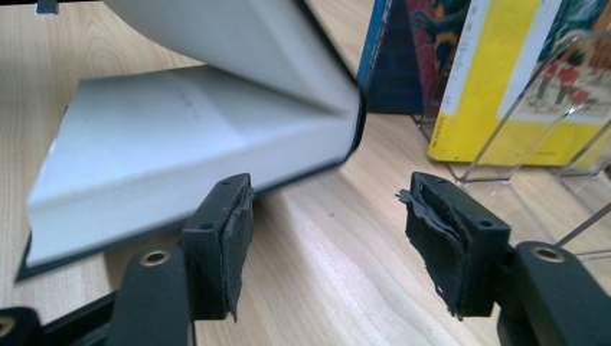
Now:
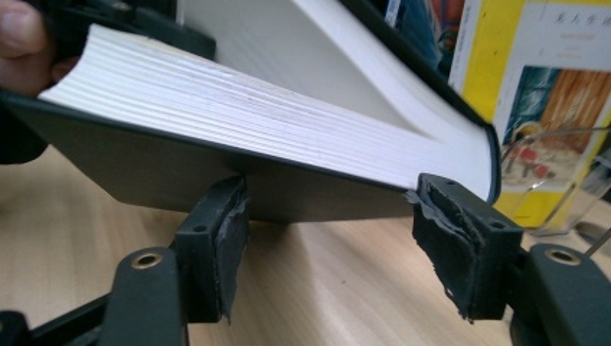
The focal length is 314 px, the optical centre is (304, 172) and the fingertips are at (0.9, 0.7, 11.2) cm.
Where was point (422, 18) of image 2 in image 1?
out of view
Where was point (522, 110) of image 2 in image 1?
[571, 13]
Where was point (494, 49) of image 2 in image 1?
out of view
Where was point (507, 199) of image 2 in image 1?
[529, 131]
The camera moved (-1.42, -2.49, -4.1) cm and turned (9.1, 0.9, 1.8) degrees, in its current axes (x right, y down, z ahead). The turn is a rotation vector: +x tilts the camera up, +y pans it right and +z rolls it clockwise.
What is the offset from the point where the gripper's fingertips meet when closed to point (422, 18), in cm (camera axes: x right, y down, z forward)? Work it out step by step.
Match in image 1: out of view, so can't triangulate
Depth ≈ 26.9 cm
Right of the camera ≈ 10.2 cm
Down from the camera ≈ -13.4 cm
From the fingertips = (right, down, depth) - fingertips = (10.2, -13.4, 26.9) - (0.9, 0.7, 11.2) = (9.3, -14.1, 15.7) cm
Between the fingers? no
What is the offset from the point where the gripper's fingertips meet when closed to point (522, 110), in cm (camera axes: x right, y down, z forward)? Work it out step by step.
Match in image 1: (571, 13)
Lens distortion: small
Corrected for the turn = (571, 13) rotated by (-9.1, -0.9, -1.8) degrees = (542, 66)
Parallax in y = 66 - 110 = -44 px
Pixels from centre = 66 - 172 = -106 px
Depth = (focal length × move down - pixels from centre × move ahead) / parallax = (314 × (-2.49) - (-106) × (-4.1)) / (-44) = (-781.86 - 434.6) / (-44) = -1216.46 / (-44) = 27.6 cm
Right of the camera ≈ 19.3 cm
Down from the camera ≈ -5.6 cm
From the fingertips = (right, down, depth) - fingertips = (19.3, -5.6, 27.6) - (0.9, 0.7, 11.2) = (18.4, -6.3, 16.4) cm
Between the fingers? no
